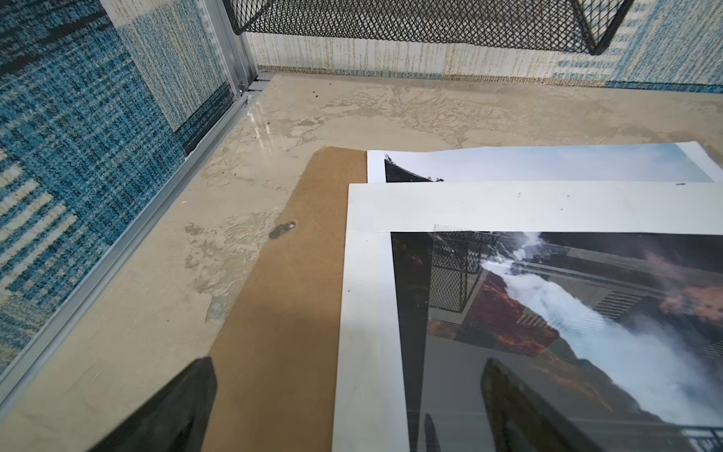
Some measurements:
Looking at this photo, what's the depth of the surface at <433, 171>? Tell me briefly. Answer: Around 25.1 centimetres.
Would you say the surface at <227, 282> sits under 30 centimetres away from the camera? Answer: yes
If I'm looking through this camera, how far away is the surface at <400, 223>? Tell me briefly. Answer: The camera is 21.7 centimetres from the surface at <400, 223>.
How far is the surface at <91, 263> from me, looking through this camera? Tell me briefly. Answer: It's about 25.2 centimetres away.
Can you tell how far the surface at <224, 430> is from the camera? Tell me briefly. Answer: 14.2 centimetres or so.
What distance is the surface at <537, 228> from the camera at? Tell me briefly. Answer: That's 21.2 centimetres.
